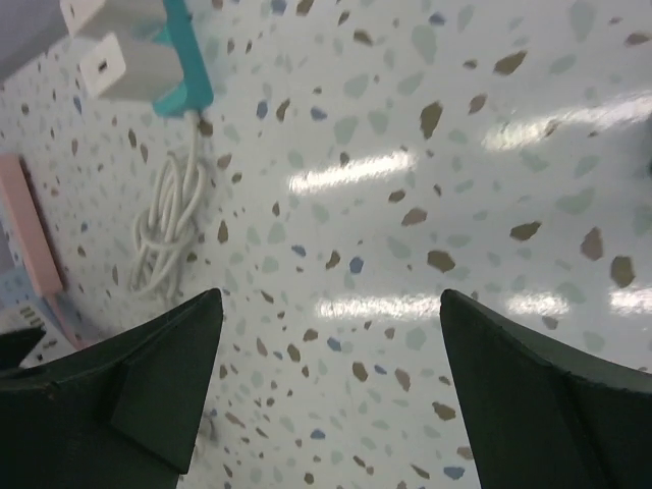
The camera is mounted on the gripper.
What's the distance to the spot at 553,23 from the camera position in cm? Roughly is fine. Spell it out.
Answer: twenty-three centimetres
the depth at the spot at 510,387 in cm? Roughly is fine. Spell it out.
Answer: nine centimetres
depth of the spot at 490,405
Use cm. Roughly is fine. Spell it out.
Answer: ten centimetres
